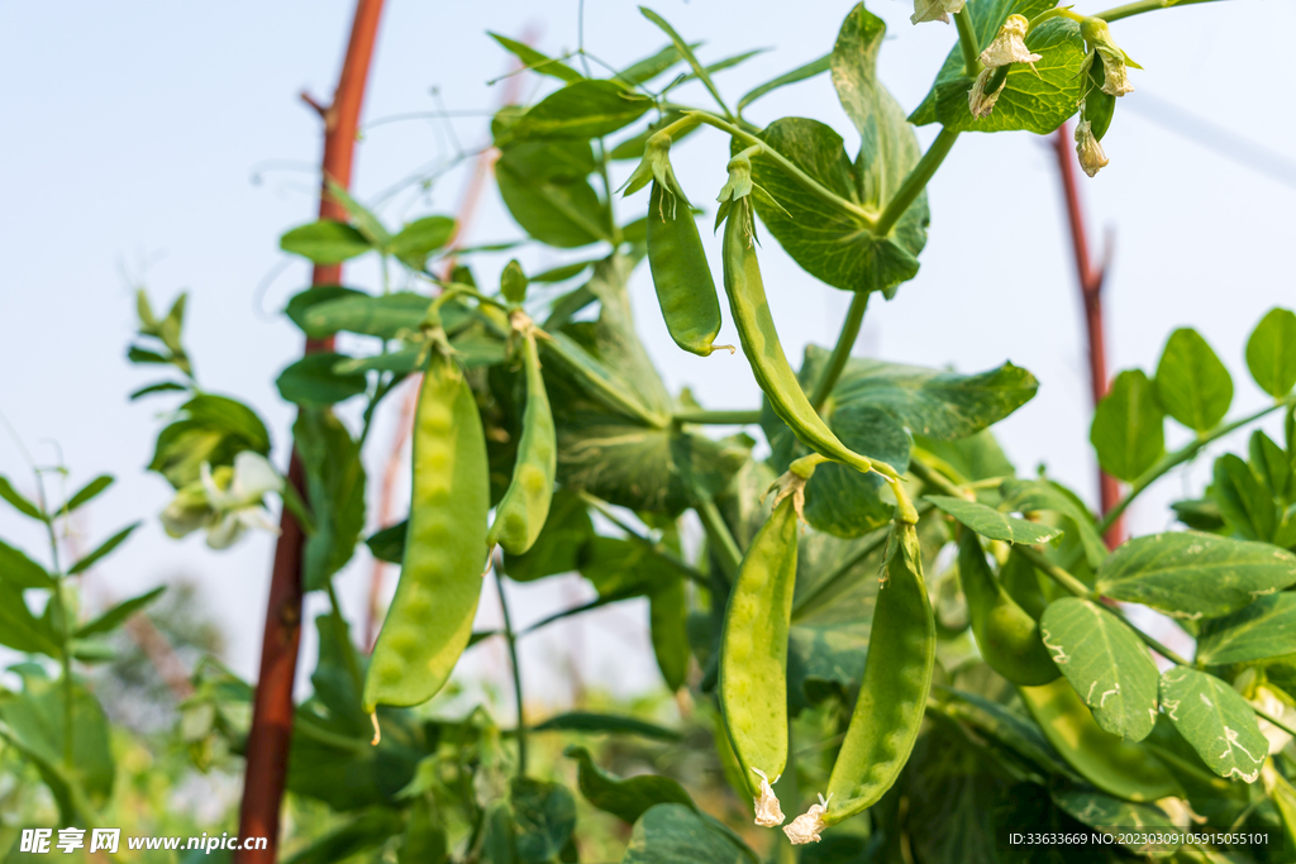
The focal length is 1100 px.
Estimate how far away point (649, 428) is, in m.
0.285
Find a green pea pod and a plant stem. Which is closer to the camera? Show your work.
Green pea pod: at (436, 545), depth ≈ 23.0 cm
Plant stem: at (517, 672), depth ≈ 31.5 cm
Compare the depths: 23.0 < 31.5
Closer: green pea pod
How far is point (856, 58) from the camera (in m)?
0.237
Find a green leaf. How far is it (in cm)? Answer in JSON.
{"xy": [825, 222], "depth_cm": 22.5}
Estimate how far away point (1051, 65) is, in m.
0.200
